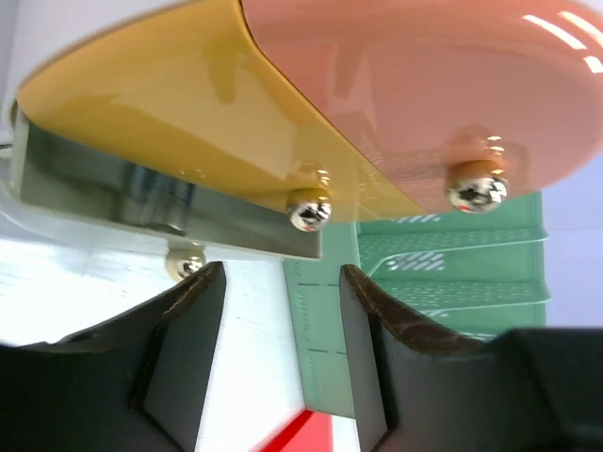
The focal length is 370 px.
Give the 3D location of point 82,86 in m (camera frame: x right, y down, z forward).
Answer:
(-0.054, -0.037, 0.094)

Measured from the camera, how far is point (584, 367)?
3.2cm

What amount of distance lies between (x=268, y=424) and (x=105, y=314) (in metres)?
0.228

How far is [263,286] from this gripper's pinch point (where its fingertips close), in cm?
24.0

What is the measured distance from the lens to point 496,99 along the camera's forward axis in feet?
0.324

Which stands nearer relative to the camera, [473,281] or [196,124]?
[196,124]

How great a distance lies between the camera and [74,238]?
0.201 m

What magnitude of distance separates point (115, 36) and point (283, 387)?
15.40 inches

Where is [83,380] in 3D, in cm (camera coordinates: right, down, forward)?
(-3.1, 2.2, 5.4)

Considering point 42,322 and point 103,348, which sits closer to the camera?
point 103,348

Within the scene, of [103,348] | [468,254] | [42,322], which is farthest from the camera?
[468,254]

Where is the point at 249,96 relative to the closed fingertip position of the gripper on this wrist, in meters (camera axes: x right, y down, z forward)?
(-0.007, -0.052, -0.051)

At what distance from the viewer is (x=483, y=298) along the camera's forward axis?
560 mm

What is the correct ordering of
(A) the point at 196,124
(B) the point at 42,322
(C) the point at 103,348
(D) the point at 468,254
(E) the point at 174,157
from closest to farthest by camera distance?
(C) the point at 103,348, (A) the point at 196,124, (E) the point at 174,157, (B) the point at 42,322, (D) the point at 468,254

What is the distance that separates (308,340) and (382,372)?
0.360 meters

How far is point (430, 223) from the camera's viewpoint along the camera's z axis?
57.9 cm

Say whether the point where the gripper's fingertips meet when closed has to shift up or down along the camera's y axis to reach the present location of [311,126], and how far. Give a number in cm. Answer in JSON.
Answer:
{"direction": "up", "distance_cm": 4.8}

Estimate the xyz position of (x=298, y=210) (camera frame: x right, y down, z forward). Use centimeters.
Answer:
(0.2, -0.9, 16.9)

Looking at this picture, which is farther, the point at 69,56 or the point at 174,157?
the point at 174,157

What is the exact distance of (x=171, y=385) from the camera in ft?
0.300

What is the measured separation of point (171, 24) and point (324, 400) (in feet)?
1.429

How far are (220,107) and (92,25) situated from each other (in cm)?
3.4

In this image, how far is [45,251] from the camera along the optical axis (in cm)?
19.9

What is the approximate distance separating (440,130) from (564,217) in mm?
856

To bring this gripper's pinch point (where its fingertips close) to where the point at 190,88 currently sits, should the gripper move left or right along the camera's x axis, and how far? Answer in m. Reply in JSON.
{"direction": "left", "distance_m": 0.021}

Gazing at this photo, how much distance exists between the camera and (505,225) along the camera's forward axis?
526 millimetres

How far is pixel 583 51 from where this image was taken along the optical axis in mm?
84
